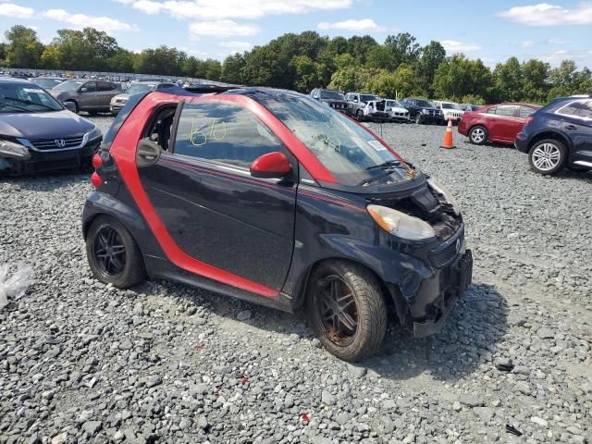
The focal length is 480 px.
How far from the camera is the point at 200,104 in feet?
12.4

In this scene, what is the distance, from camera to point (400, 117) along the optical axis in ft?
93.4

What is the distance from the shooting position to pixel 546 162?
10.2 meters

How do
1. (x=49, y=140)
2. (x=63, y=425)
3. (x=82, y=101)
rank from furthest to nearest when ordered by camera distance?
(x=82, y=101)
(x=49, y=140)
(x=63, y=425)

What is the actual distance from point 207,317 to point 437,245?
6.17ft

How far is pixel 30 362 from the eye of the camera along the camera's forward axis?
3182 millimetres

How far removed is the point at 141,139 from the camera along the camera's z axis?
12.9ft

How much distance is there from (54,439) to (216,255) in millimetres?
1585

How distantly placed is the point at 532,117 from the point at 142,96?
927 centimetres

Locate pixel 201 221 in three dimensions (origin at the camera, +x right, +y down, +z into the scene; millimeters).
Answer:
(-725, -4, 3637)

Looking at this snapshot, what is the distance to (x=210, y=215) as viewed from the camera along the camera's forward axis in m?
3.58

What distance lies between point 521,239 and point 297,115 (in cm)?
368

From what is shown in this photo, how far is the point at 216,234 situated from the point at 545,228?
4786mm

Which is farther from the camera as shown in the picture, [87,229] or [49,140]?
[49,140]

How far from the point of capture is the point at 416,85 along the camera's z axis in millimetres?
78562

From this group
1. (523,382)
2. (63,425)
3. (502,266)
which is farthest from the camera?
(502,266)

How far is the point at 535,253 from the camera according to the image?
5398 mm

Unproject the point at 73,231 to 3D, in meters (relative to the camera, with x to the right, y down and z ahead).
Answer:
(-2.71, 0.12, 5.79)

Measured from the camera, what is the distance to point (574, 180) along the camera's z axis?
32.1 ft

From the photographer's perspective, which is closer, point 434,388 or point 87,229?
point 434,388

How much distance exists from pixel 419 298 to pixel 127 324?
87.2 inches

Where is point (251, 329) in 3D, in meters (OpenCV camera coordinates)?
(-0.34, 0.83, 3.65)

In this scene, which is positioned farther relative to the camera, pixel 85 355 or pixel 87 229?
pixel 87 229
